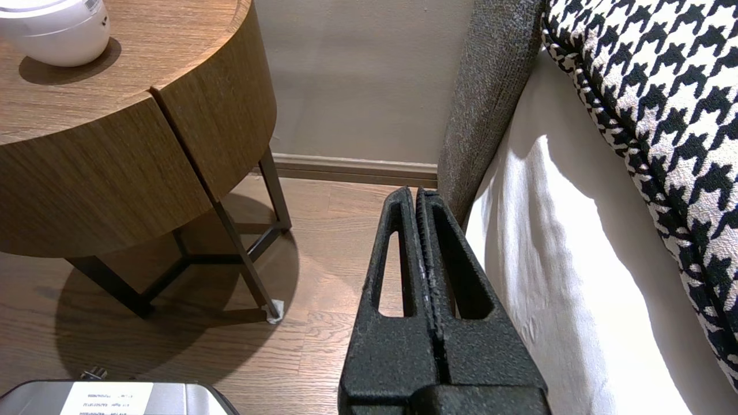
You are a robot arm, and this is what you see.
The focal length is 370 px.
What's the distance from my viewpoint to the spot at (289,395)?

66.0 centimetres.

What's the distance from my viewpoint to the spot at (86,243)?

35.2 centimetres.

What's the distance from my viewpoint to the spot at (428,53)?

64.0 centimetres.

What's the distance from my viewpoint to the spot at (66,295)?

77.0 centimetres.

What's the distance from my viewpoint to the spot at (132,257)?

83.6 centimetres.

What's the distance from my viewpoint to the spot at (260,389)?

66.5 centimetres.

